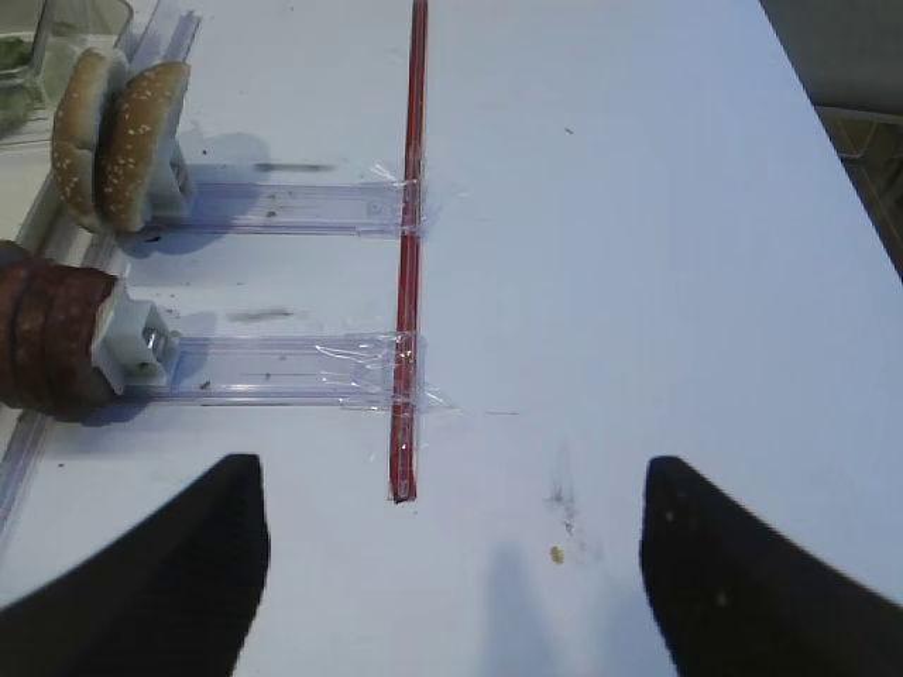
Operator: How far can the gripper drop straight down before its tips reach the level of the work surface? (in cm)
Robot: 17.1cm
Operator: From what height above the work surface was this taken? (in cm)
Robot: 28.7cm
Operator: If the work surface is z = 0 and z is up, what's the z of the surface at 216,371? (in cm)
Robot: 0.0cm
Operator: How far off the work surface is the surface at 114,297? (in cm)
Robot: 5.3cm
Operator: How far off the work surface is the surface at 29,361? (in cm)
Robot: 5.1cm
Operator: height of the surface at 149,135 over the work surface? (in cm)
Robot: 7.6cm
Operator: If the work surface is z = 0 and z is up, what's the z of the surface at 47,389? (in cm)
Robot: 3.9cm
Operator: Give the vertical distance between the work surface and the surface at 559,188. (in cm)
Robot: 0.0cm
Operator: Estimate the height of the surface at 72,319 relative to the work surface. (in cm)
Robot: 5.6cm
